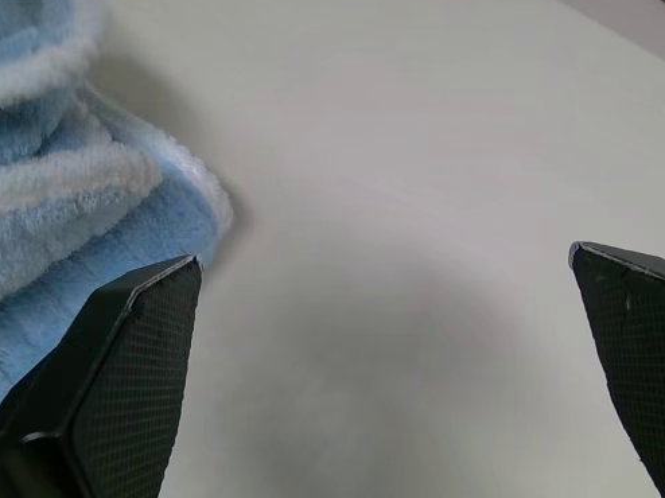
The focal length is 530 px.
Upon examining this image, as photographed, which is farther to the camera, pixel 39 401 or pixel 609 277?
pixel 609 277

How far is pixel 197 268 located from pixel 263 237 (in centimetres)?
10.8

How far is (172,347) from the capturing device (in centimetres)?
8.6

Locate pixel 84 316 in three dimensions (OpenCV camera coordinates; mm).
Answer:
(-33, 9, 71)

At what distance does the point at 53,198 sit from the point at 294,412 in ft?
0.304

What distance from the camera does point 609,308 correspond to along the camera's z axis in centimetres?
8.9

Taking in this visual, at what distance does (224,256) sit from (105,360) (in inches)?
5.30

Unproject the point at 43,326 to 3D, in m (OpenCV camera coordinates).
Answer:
(-0.080, 0.021, 0.147)

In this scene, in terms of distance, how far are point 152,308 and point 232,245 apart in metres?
0.125

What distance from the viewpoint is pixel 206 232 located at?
191mm

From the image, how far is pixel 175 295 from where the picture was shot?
89 mm

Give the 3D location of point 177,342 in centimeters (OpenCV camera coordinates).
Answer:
(-2.6, 1.5, 8.8)

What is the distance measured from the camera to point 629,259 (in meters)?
0.086

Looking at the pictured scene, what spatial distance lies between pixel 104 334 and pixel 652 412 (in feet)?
0.251

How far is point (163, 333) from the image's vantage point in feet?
0.268

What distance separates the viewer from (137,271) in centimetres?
8.8

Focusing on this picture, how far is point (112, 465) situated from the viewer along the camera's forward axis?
6.5cm

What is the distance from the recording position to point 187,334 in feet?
0.311

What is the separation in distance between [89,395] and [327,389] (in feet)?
0.400
